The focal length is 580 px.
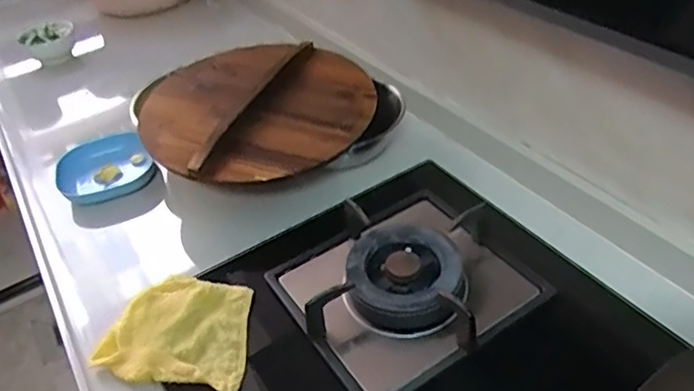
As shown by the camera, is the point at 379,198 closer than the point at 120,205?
Yes

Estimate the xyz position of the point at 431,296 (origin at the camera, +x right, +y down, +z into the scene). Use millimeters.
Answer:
(88, 105, 604)

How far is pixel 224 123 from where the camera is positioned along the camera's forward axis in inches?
30.15

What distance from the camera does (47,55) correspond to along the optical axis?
122.5 cm

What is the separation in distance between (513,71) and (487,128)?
0.105m

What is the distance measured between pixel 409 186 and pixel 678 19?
172.7 cm

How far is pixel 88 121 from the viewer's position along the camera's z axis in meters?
2.080

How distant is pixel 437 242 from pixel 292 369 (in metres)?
1.036

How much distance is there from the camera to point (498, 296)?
0.685 m

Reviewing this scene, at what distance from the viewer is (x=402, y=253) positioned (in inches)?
25.49

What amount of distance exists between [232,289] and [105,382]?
163mm

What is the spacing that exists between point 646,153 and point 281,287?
1.428 feet

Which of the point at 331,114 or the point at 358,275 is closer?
the point at 358,275

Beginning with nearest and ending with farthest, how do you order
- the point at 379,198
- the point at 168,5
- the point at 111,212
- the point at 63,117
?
1. the point at 379,198
2. the point at 111,212
3. the point at 168,5
4. the point at 63,117

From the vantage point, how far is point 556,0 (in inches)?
74.27

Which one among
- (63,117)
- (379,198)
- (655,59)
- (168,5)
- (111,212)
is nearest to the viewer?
(655,59)

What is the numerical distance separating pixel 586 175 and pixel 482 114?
0.176 meters

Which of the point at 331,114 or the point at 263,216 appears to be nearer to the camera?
the point at 331,114

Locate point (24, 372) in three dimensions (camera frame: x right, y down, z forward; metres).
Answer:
(-0.927, 0.509, 1.664)

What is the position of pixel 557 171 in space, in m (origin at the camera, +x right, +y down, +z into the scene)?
(0.270, -0.031, 0.744)

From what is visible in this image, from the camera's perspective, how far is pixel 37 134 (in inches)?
74.99

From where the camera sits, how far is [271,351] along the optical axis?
1568 mm

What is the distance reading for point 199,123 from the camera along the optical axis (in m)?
0.842
